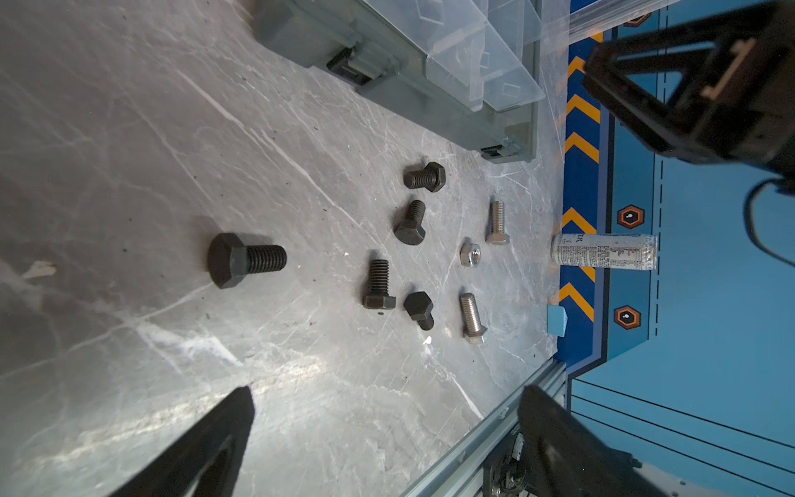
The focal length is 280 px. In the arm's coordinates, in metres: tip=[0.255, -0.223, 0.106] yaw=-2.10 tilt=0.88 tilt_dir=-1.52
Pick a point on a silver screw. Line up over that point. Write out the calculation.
Silver screw: at (498, 239)
Going straight down, the gripper lands at: (267, 336)
Error right in the image ~ 0.267 m
Error up in the image ~ 0.049 m
Image right, in the arm's axes = (cos(yaw), sin(yaw)) = (cos(-2.10), sin(-2.10)) = (-0.505, -0.863)
Image up, in the arm's axes = (-sin(yaw), cos(yaw)) = (0.863, -0.505)
Move = error right * image right + error up * image up = 0.267 * (-0.505, -0.863) + 0.049 * (0.863, -0.505) = (-0.093, -0.255) m
Goal = tip + move = (0.255, -0.223) + (-0.093, -0.255) = (0.162, -0.478) m
Length of the move = sqrt((-0.093)**2 + (-0.255)**2) = 0.271 m
Lined up already (within 0.02 m)? 0.271 >= 0.02, so no
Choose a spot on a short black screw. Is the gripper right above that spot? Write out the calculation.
Short black screw: at (410, 232)
Going straight down, the gripper lands at: (267, 336)
Error right in the image ~ 0.105 m
Error up in the image ~ 0.056 m
Image right, in the arm's axes = (cos(yaw), sin(yaw)) = (cos(-2.10), sin(-2.10)) = (-0.505, -0.863)
Image up, in the arm's axes = (-sin(yaw), cos(yaw)) = (0.863, -0.505)
Move = error right * image right + error up * image up = 0.105 * (-0.505, -0.863) + 0.056 * (0.863, -0.505) = (-0.005, -0.119) m
Goal = tip + move = (0.255, -0.223) + (-0.005, -0.119) = (0.250, -0.342) m
Length of the move = sqrt((-0.005)**2 + (-0.119)**2) = 0.119 m
Lined up (within 0.02 m)? 0.119 >= 0.02, so no
